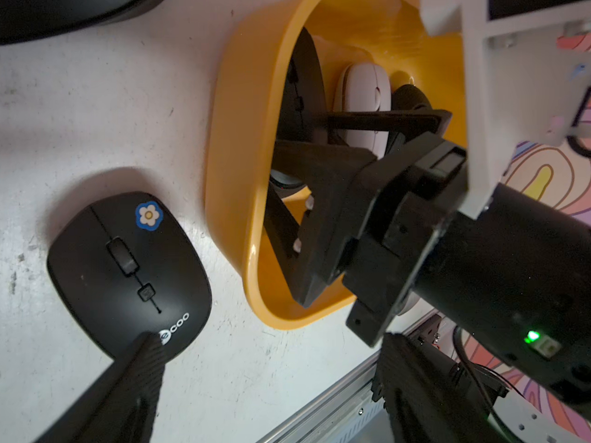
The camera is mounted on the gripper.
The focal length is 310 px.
Operator: Could you tell me how long the black mouse located at (124, 265) is in the real world?
Robot: 8.5 cm
